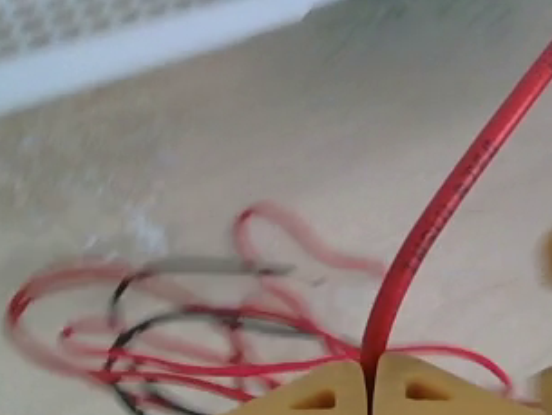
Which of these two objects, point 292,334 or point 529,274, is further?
point 529,274

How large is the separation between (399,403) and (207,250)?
28.6cm

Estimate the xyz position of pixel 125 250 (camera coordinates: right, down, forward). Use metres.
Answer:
(-0.070, 0.020, 0.351)

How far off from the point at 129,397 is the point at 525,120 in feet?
0.96

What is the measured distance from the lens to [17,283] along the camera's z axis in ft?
1.09

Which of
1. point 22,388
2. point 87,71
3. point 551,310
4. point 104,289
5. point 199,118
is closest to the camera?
point 87,71

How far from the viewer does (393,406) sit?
7.8cm

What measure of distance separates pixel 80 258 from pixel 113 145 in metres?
0.06

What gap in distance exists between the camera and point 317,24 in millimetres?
423

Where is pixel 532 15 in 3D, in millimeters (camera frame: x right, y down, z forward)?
(184, -137, 479)

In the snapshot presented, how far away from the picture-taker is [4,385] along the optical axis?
1.051 ft

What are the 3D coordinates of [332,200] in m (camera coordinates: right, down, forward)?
(0.032, -0.004, 0.389)

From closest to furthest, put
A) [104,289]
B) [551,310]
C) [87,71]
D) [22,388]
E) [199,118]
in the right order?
[87,71] → [22,388] → [104,289] → [199,118] → [551,310]

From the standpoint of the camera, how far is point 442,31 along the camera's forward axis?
17.70 inches

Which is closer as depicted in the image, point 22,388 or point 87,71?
point 87,71

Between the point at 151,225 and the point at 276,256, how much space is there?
6.4 centimetres

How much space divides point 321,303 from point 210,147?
0.10 meters

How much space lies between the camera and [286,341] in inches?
14.12

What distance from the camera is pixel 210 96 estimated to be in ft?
1.27

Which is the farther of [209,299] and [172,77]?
[172,77]

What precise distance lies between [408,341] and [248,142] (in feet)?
0.45

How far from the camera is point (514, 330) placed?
1.299ft

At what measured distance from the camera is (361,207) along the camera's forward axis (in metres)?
0.39
